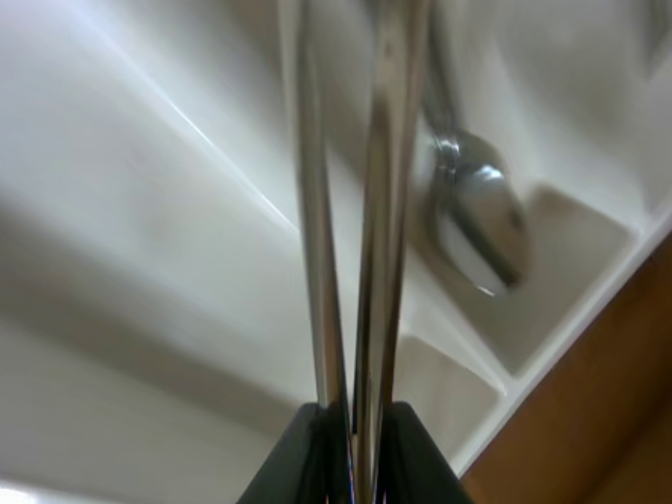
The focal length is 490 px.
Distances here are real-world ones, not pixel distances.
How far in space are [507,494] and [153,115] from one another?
0.429 metres

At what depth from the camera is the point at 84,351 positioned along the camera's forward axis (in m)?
0.155

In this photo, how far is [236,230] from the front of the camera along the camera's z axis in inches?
6.61

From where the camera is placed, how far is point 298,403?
0.721 feet

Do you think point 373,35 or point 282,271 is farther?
point 282,271

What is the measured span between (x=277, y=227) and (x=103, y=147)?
62mm

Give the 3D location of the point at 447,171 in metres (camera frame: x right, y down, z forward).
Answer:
(0.046, -0.033, 0.201)

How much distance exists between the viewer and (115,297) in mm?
153

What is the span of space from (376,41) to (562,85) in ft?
0.340

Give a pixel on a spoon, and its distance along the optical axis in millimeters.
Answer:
(482,221), 205 millimeters

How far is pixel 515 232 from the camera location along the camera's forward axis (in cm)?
21.6

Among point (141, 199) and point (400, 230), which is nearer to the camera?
point (141, 199)

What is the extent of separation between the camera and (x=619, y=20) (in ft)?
0.722

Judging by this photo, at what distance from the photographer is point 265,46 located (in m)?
0.144

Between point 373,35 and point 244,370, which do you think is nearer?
point 373,35

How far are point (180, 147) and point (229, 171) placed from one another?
17 millimetres

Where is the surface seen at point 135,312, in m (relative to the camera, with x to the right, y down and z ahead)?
(-0.064, 0.019, 0.159)

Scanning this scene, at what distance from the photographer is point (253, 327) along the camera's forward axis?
188mm
